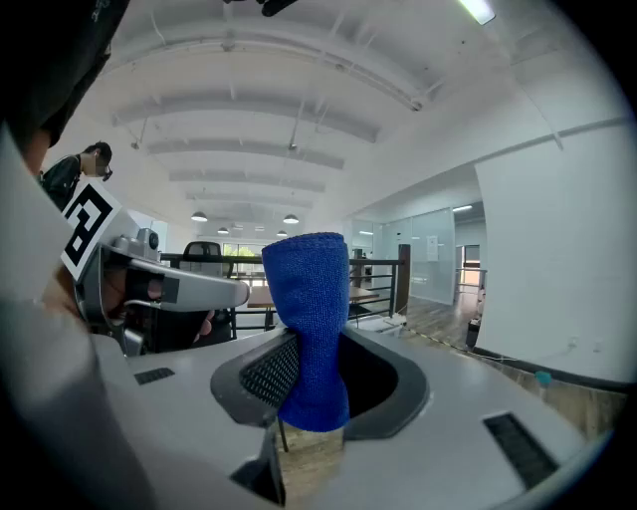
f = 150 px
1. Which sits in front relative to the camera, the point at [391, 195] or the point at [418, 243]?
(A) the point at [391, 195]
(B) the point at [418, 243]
A
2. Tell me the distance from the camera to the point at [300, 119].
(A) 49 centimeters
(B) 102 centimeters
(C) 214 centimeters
C
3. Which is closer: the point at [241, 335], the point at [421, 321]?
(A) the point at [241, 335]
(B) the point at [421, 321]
A
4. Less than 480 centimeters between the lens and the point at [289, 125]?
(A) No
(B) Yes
B
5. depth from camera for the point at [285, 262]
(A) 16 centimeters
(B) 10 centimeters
B
